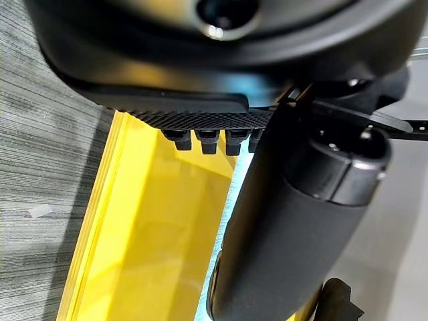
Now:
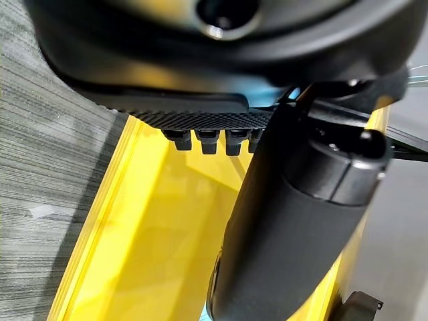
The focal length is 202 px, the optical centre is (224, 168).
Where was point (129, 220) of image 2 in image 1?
[126, 212]
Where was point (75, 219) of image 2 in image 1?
[73, 216]
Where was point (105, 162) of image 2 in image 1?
[95, 159]
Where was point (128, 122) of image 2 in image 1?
[115, 116]
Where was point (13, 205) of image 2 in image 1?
[11, 208]
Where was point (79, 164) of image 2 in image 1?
[70, 162]
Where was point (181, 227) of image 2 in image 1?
[177, 215]
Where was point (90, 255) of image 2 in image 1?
[93, 247]
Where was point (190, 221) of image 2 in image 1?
[185, 209]
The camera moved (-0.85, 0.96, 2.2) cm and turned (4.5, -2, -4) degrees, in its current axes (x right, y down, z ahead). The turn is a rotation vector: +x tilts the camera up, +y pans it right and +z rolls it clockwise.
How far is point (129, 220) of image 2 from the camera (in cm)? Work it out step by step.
In image 1: (126, 212)
Lens distortion: small
Corrected for the turn = (126, 212) rotated by (-4.5, 2, 4) degrees = (129, 221)
Shift in y = 221 - 220 = 1 px, too small to triangulate
Depth ≈ 41.3 cm
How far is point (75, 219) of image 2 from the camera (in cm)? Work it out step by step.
In image 1: (73, 216)
Lens distortion: small
Corrected for the turn = (73, 216) rotated by (-4.5, 2, 4) degrees = (77, 221)
Shift in x = 77 - 75 = 2 px, too small to triangulate
Depth ≈ 49.3 cm
